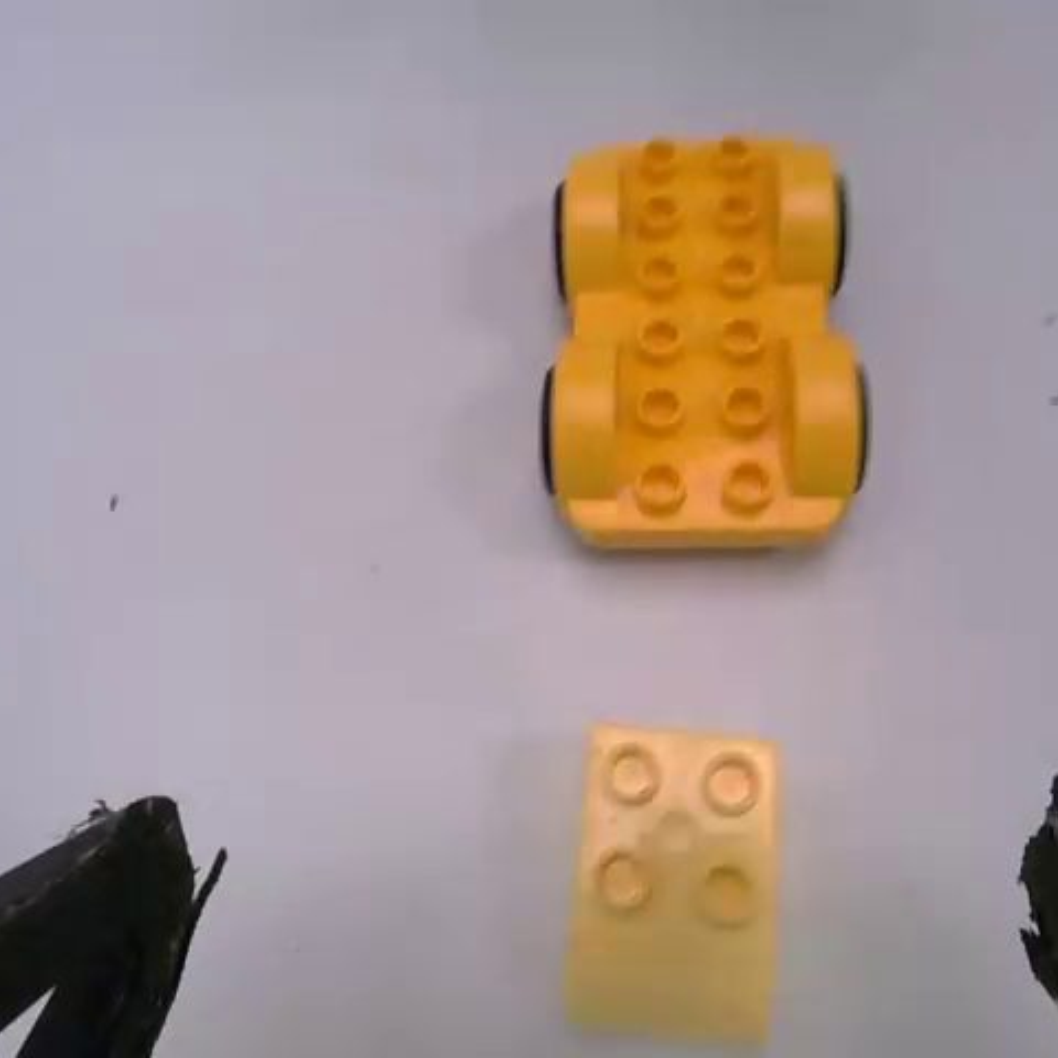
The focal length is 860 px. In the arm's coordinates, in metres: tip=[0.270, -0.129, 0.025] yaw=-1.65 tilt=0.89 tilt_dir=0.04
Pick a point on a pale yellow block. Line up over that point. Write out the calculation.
Pale yellow block: pixel (673, 953)
Going straight down, the gripper lands at: (646, 871)
Offset right in the image ≈ 0.004 m
Offset up in the image ≈ -0.012 m
Image right, in the arm's axes = (cos(yaw), sin(yaw)) = (cos(-1.65), sin(-1.65)) = (-0.079, -0.997)
Image up, in the arm's axes = (-sin(yaw), cos(yaw)) = (0.997, -0.079)
Move = offset right · image right + offset up · image up = 0.004 · (-0.079, -0.997) + (-0.012) · (0.997, -0.079) = (-0.012, -0.003) m
New position = tip + move = (0.270, -0.129) + (-0.012, -0.003) = (0.258, -0.132) m
Distance to move = √((-0.012)² + (-0.003)²) = 0.012 m
Lined up already (within 0.02 m)? 0.012 < 0.02, so yes
